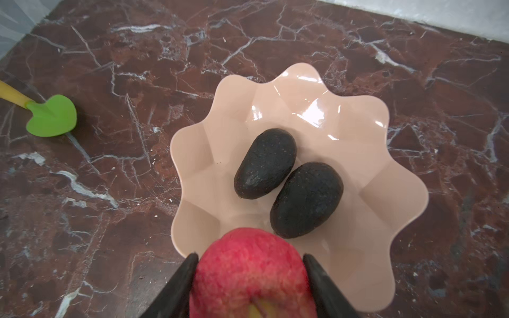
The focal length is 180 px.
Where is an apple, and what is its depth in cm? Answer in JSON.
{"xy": [250, 282], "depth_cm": 7.0}
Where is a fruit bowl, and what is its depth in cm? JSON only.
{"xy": [336, 127], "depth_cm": 23.0}
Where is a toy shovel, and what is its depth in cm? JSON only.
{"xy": [53, 119], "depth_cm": 29.1}
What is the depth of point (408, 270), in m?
0.206
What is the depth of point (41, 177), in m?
0.263
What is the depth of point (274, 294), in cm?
7.0
